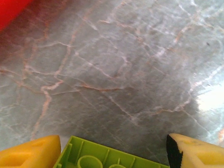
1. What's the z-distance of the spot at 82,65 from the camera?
Around 8.8 cm.
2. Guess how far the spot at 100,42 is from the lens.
Depth: 8.4 cm.
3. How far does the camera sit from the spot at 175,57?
Maybe 8.1 cm.
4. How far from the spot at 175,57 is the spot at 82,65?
Close to 4.9 cm.
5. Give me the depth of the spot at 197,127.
It's roughly 9.0 cm from the lens.
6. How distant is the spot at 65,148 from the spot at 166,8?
Roughly 9.0 cm in a straight line.
